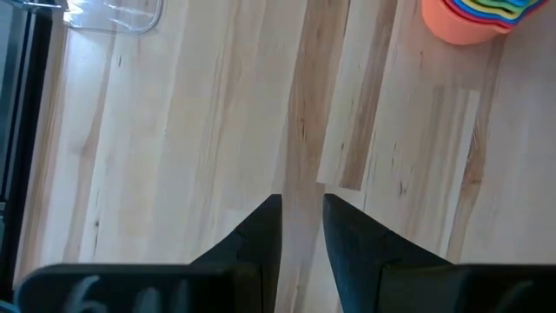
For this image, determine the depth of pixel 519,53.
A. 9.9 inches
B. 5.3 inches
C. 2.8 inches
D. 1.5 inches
A
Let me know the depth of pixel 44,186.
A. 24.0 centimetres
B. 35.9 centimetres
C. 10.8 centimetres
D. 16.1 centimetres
B
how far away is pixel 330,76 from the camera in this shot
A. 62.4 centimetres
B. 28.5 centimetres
B
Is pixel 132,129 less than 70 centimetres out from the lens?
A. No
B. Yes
B
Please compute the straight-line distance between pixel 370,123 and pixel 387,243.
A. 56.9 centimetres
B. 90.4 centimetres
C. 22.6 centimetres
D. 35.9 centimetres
C
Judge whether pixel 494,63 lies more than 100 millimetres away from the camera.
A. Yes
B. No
A
